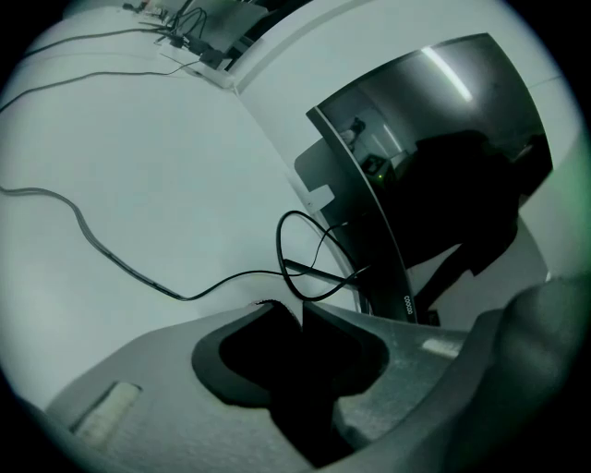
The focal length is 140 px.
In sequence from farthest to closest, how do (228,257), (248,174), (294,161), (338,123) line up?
(294,161) → (248,174) → (338,123) → (228,257)

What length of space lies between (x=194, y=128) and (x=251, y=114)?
10.40 inches

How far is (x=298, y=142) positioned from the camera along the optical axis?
288 millimetres

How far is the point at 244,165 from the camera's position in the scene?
179 mm

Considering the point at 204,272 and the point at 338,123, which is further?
the point at 338,123

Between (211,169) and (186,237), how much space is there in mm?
85

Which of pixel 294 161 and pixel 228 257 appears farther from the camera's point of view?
pixel 294 161

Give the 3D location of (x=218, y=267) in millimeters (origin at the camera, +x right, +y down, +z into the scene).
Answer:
(-59, 26, 101)

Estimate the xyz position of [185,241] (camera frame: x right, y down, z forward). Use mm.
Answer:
(-79, 5, 87)

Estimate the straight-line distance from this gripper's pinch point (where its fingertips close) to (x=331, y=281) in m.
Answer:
0.12

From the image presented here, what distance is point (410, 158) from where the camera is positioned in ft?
0.38

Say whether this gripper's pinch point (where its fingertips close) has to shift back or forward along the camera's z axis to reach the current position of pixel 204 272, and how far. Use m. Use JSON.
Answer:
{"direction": "back", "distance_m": 0.020}

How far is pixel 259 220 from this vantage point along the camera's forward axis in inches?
6.25

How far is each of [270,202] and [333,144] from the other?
0.364 feet

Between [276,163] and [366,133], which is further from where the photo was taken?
[276,163]

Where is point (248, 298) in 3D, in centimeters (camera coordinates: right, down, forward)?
(-3.7, 5.5, 10.9)

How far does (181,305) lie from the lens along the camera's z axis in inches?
2.72

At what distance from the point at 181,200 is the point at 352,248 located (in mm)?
271

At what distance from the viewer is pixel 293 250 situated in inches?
7.20

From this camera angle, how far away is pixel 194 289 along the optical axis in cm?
8.0

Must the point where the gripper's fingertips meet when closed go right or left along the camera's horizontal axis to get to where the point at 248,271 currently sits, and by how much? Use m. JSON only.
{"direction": "left", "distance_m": 0.048}

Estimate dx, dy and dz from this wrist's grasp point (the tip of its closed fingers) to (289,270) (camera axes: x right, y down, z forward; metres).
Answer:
(-0.012, -0.011, 0.052)

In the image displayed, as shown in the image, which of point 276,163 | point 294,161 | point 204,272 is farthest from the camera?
point 294,161

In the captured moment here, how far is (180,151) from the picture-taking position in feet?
0.35

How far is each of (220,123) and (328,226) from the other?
0.27 m

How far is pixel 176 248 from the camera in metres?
0.08

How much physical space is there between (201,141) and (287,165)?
19.4cm
